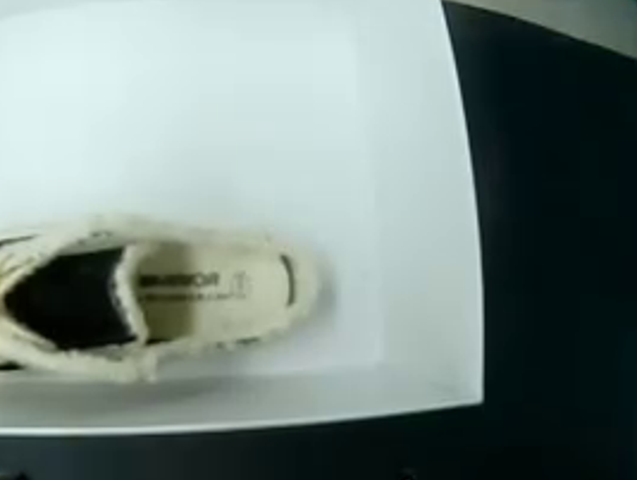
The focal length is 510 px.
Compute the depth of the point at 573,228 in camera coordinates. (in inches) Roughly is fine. About 16 inches.
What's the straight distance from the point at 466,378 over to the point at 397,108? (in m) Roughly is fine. About 0.17 metres.
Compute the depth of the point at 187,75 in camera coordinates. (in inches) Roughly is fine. About 14 inches.
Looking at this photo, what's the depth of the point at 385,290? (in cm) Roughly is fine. About 35 centimetres.
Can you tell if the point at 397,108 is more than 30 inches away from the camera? No.
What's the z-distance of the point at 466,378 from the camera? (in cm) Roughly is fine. About 23 centimetres.
